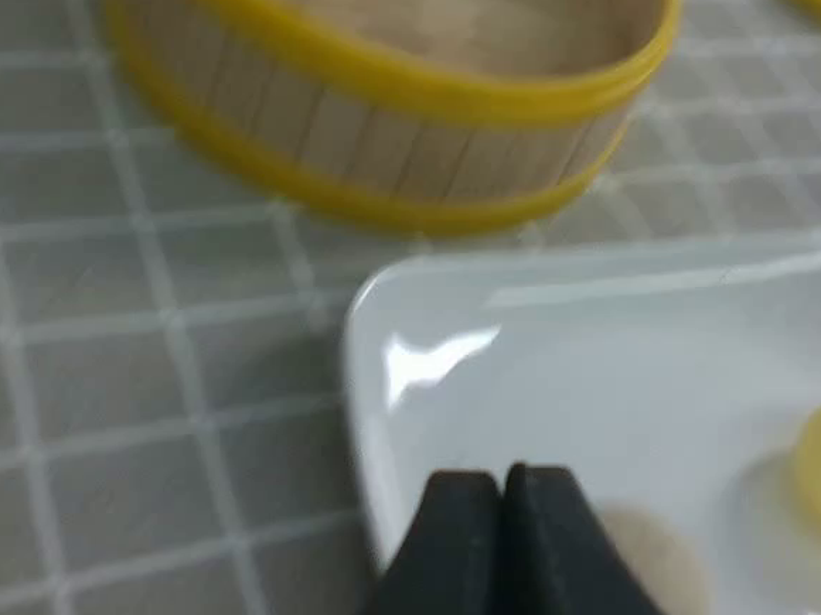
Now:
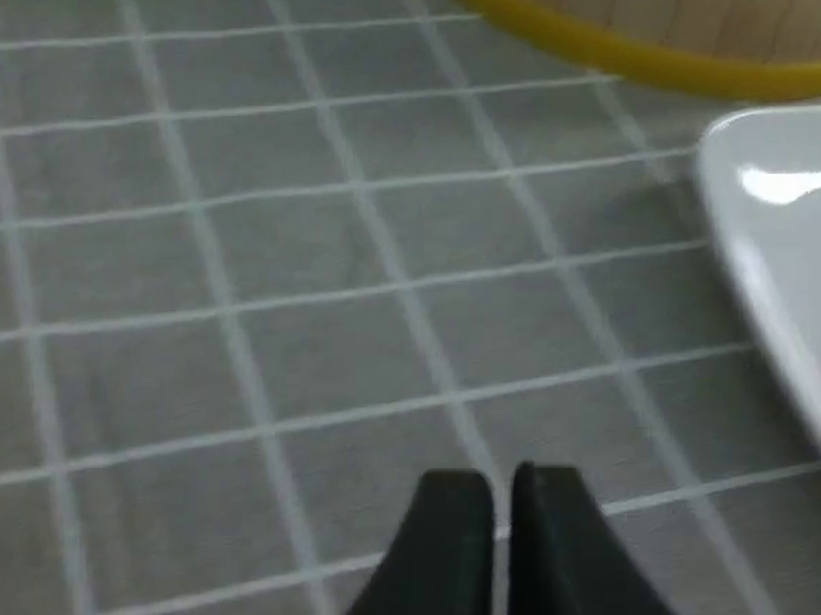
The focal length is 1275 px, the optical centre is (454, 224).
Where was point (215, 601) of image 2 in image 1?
out of view
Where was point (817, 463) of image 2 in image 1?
out of view
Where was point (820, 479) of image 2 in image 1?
out of view
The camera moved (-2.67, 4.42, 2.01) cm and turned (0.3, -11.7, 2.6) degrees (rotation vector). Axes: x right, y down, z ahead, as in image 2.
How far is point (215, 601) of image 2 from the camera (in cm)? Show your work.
Match in image 1: out of view, so can't triangulate
Estimated depth ≈ 26.7 cm
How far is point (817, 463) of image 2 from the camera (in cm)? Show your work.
Match in image 1: out of view, so can't triangulate
Estimated depth ≈ 31.8 cm
